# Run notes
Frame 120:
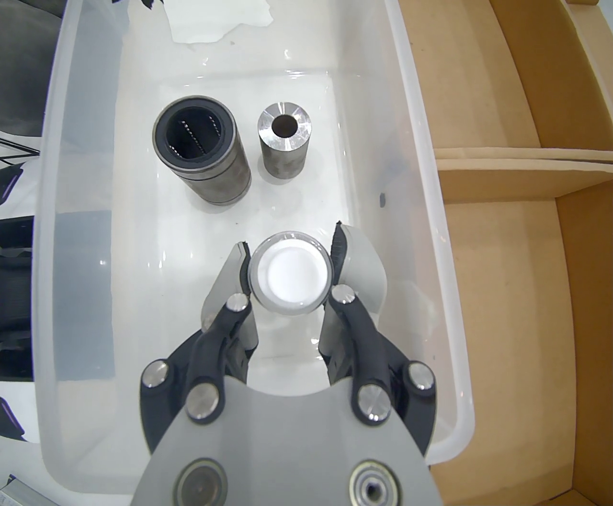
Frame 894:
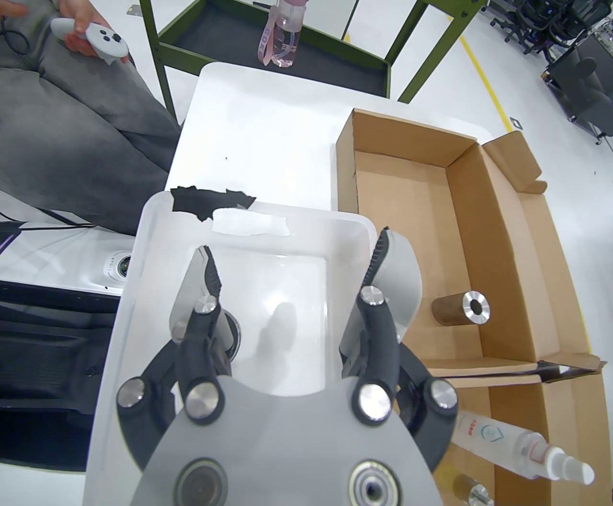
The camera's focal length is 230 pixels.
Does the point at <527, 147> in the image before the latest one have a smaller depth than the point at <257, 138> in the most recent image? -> Yes
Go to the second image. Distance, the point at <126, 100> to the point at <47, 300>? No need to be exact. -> 45 centimeters
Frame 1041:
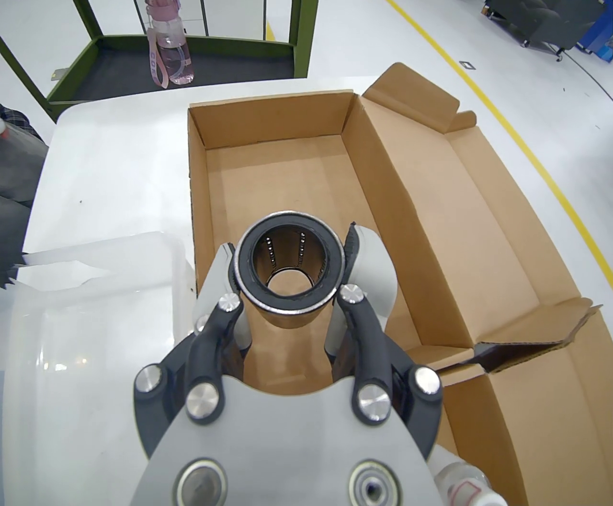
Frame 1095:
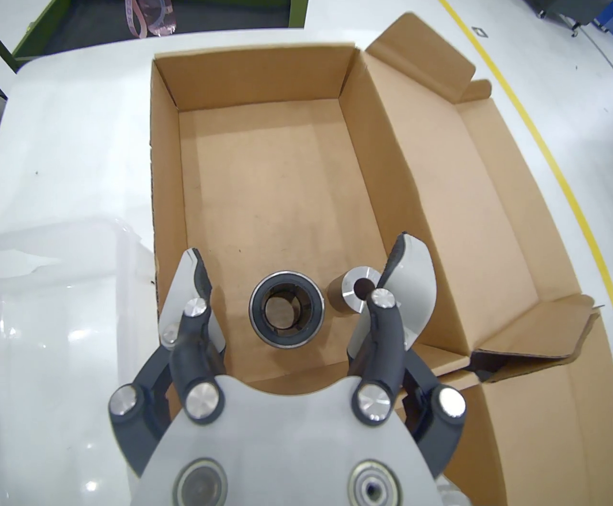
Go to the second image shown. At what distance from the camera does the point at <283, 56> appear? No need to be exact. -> 67 centimeters
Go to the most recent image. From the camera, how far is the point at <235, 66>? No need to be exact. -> 23 centimeters
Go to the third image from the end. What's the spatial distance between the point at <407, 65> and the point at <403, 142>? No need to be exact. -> 185 centimeters
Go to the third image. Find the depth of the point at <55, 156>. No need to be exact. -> 31 centimeters
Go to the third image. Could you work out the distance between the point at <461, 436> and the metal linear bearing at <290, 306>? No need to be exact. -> 24 centimeters
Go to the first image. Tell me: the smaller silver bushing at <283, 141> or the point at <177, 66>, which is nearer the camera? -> The smaller silver bushing at <283, 141>
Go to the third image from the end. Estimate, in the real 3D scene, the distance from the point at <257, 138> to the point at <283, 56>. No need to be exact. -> 53 centimeters
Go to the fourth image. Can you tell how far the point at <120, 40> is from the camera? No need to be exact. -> 53 centimeters
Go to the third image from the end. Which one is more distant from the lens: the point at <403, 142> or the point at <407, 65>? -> The point at <407, 65>
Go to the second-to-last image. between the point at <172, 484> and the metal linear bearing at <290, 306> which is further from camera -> The metal linear bearing at <290, 306>
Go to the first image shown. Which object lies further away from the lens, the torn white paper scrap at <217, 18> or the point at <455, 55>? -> The point at <455, 55>
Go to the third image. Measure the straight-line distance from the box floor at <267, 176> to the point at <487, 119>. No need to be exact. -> 181 centimeters
